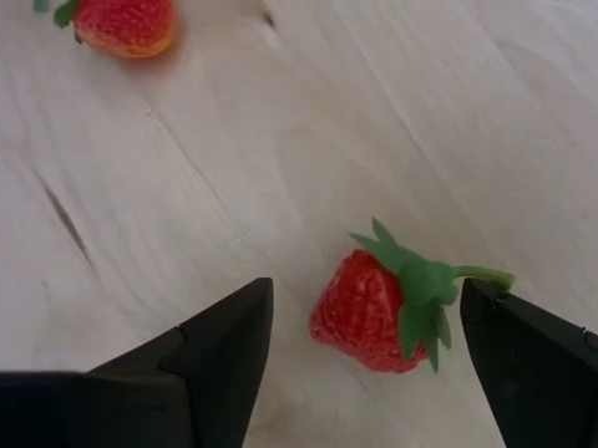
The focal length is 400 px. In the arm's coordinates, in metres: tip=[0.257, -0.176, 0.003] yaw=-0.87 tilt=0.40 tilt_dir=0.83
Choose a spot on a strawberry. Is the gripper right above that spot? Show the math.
Strawberry: at (378, 316)
Spot straight below the gripper: (371, 298)
Gap right in the picture ≈ 0.001 m
Gap up in the picture ≈ -0.003 m
Picture right, in the arm's axes = (cos(yaw), sin(yaw)) = (cos(-0.87), sin(-0.87)) = (0.645, -0.764)
Picture up, in the arm's axes = (-sin(yaw), cos(yaw)) = (0.764, 0.645)
Move = gap right * picture right + gap up * picture up = 0.001 * (0.645, -0.764) + (-0.003) * (0.764, 0.645) = (-0.002, -0.003) m
New position = tip + move = (0.257, -0.176) + (-0.002, -0.003) = (0.255, -0.179) m
Length of the move = sqrt((-0.002)^2 + (-0.003)^2) = 0.004 m
Lined up (within 0.02 m)? 0.004 < 0.02, so yes
